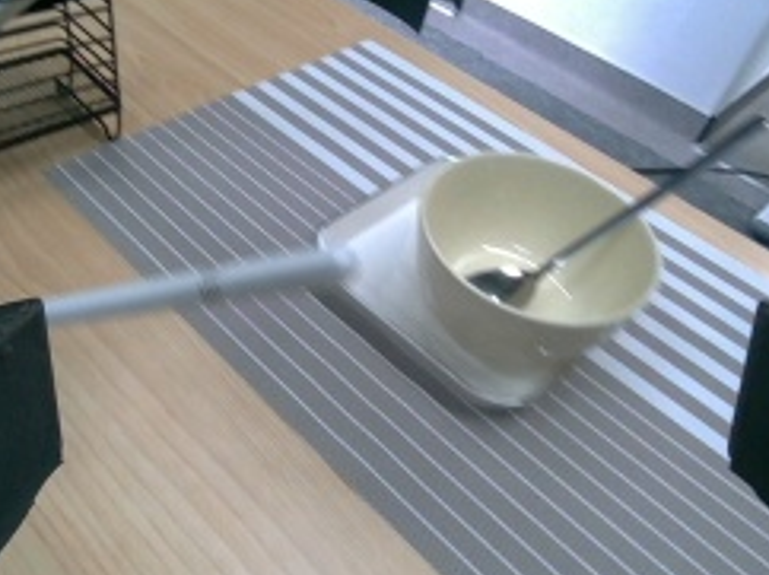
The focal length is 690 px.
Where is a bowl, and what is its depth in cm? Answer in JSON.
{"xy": [510, 204], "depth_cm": 38.6}
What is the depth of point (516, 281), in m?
0.366
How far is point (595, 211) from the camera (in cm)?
37.2
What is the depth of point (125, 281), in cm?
37.4
